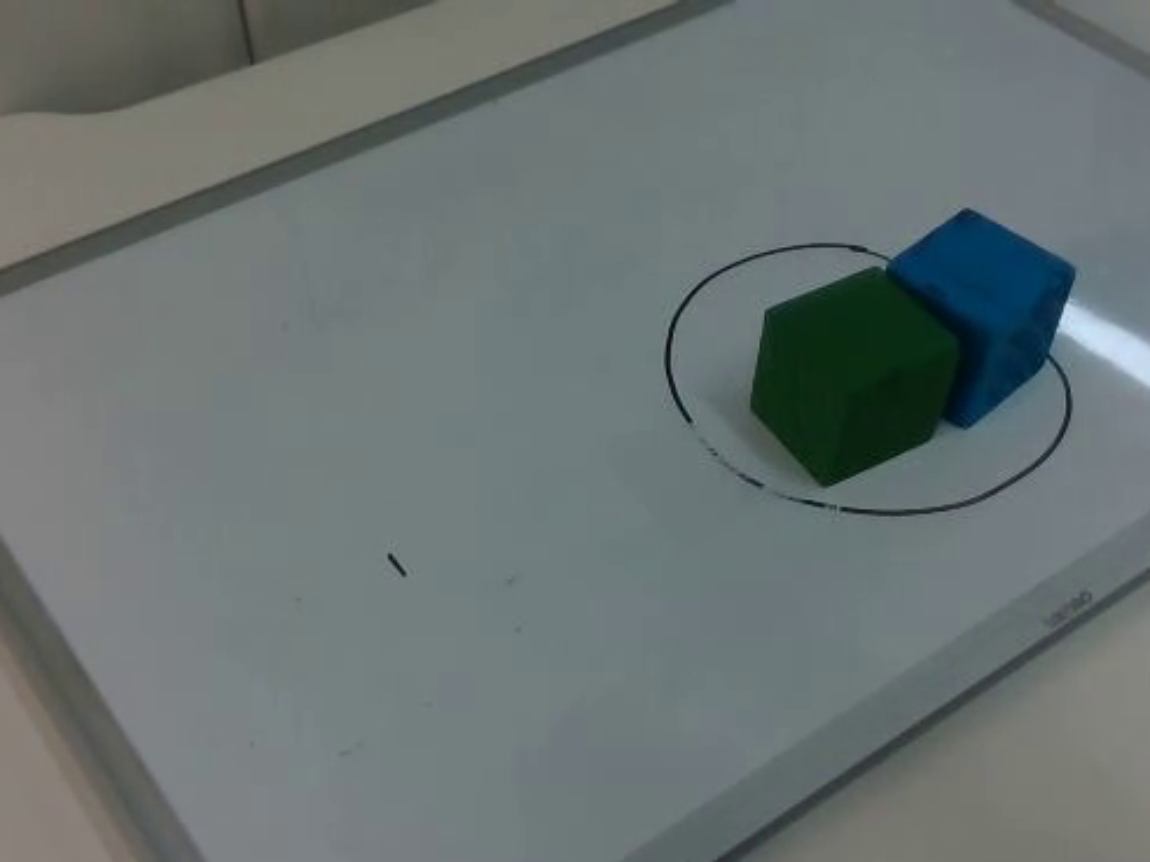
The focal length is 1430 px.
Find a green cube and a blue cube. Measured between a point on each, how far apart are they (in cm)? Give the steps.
Green cube: at (854, 377), depth ~ 48.4 cm
Blue cube: at (994, 307), depth ~ 50.4 cm
Offset across the image ~ 5.9 cm
Depth offset = 50.4 - 48.4 = 2.0 cm
Distance = sqrt(offset across the image**2 + depth offset**2) = sqrt(5.9**2 + 2.0**2) = 6.2 cm
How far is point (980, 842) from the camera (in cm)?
43.0
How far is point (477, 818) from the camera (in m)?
0.434
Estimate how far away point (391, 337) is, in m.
0.577
